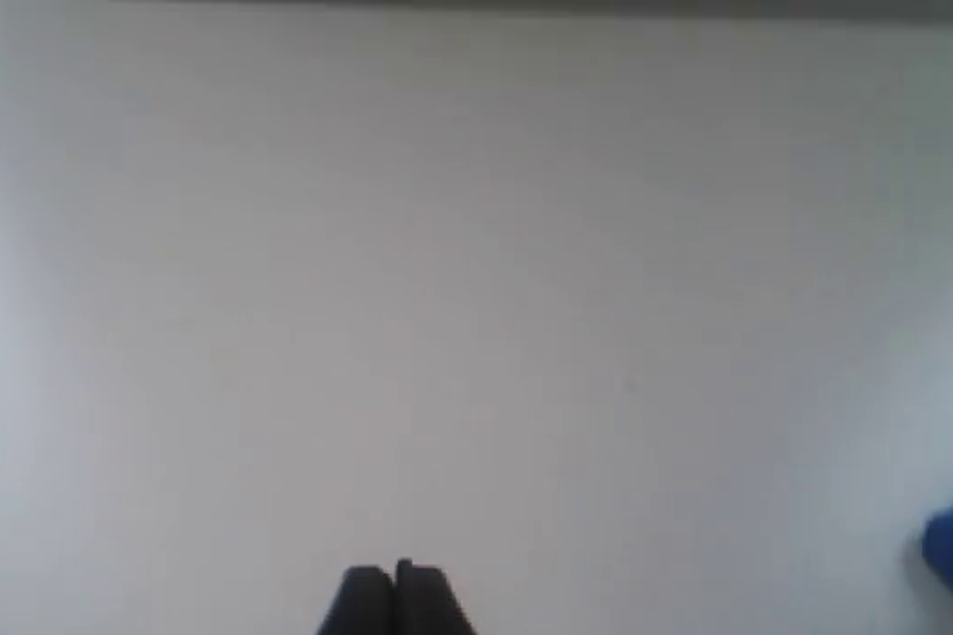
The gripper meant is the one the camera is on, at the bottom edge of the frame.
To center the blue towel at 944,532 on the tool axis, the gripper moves 20.8 cm to the right and 9.4 cm down.
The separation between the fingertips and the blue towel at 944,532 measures 29.9 cm.
